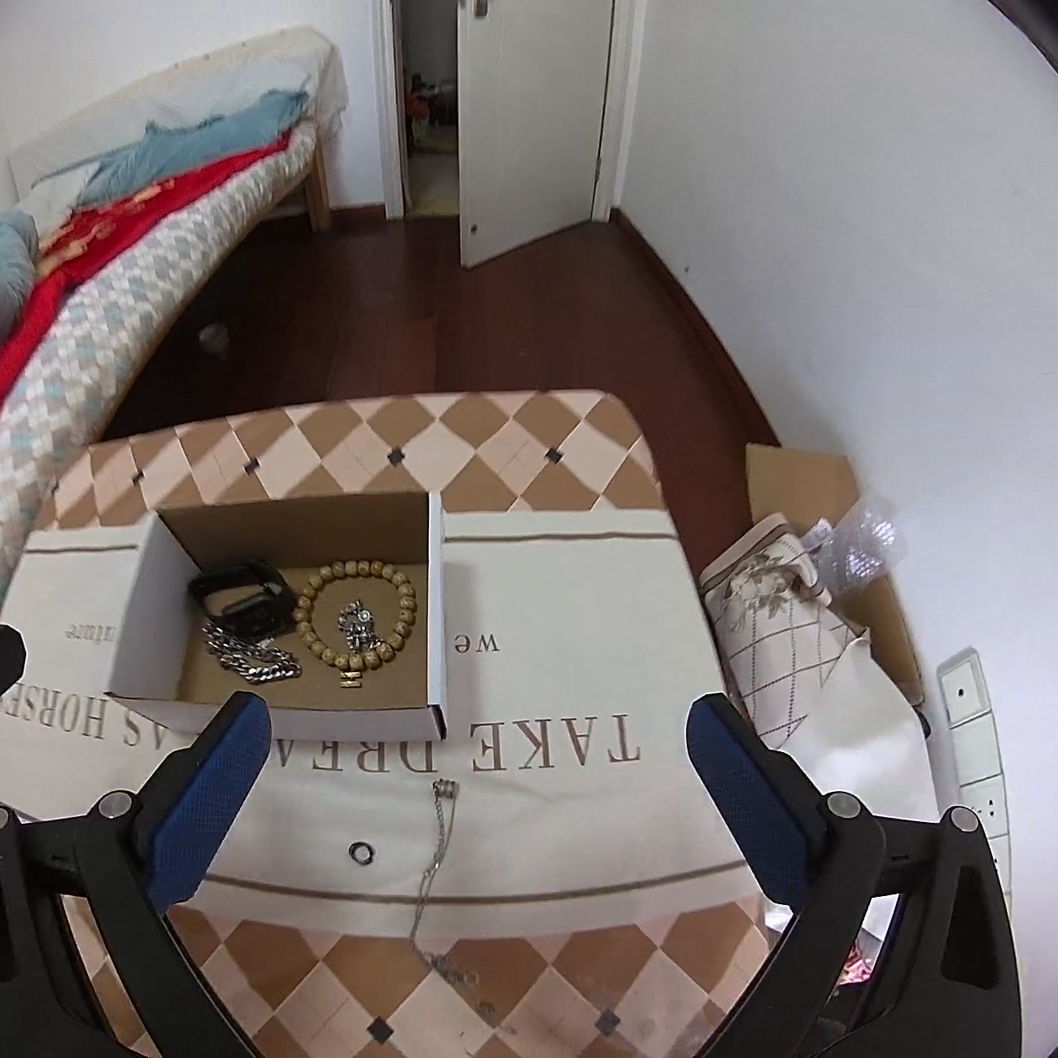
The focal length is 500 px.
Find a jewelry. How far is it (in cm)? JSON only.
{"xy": [356, 662], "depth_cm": 28.1}
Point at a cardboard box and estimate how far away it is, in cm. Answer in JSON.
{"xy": [804, 487], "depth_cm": 65.5}
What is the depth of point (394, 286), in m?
1.382
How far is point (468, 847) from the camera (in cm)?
23.3
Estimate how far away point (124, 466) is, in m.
0.378
